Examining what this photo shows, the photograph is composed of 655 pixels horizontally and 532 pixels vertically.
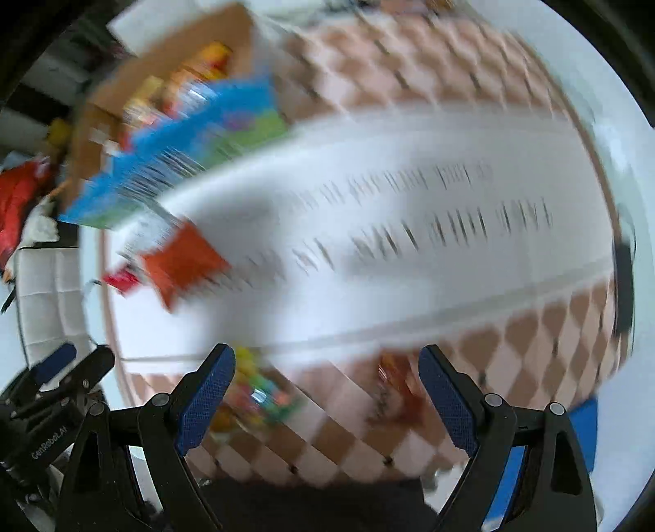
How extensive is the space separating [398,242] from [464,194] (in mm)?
100

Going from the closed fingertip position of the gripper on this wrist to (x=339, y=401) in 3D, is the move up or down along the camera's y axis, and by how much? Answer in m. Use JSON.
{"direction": "down", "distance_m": 0.100}

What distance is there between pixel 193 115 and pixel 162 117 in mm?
160

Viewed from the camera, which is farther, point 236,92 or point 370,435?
point 370,435

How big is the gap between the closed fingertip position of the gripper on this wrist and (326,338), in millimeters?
137

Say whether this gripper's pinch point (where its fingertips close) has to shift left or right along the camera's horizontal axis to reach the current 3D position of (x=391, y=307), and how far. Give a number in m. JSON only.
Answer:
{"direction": "right", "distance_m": 0.068}

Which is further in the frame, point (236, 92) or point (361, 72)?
point (361, 72)

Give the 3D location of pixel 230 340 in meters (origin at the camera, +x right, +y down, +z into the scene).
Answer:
(-0.113, 0.073, 0.281)

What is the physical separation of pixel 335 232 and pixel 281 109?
190mm

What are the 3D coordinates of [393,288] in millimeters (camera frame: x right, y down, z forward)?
(71, 9, 256)

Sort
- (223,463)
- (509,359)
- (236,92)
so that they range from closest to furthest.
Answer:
(236,92), (509,359), (223,463)

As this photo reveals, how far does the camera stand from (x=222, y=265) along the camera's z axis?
28.3 cm

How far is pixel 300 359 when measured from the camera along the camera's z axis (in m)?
0.27

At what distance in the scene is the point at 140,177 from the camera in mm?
245

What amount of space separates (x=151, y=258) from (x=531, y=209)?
481 mm

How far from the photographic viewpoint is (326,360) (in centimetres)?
26.3

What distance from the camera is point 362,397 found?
257 millimetres

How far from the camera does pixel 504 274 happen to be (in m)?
0.24

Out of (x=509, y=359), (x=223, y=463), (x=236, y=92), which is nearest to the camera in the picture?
(x=236, y=92)

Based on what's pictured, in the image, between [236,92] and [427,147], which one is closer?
[236,92]

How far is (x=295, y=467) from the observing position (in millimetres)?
267

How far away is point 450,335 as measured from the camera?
24.6 cm

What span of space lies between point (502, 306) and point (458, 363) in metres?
0.08

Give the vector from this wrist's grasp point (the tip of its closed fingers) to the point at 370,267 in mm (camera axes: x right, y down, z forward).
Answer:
(46, -49, 130)

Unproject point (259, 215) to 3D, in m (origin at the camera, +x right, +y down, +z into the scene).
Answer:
(-0.075, -0.073, 0.277)

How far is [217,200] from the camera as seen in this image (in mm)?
286

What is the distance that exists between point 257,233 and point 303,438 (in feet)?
0.83
